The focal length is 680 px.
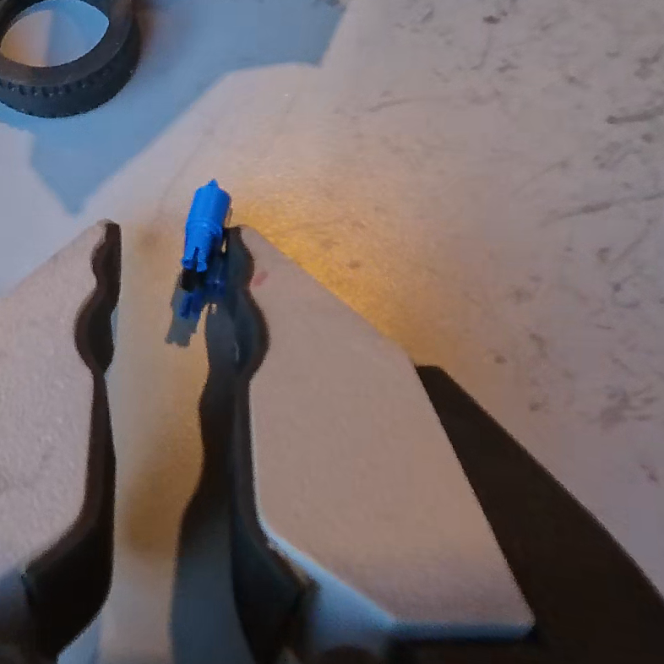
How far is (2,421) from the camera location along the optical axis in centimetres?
7.8

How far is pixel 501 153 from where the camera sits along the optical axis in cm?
17.7

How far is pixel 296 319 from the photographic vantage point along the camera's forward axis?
104mm

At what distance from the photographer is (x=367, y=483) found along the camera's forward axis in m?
0.081

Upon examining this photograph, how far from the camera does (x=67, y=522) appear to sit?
0.226 feet
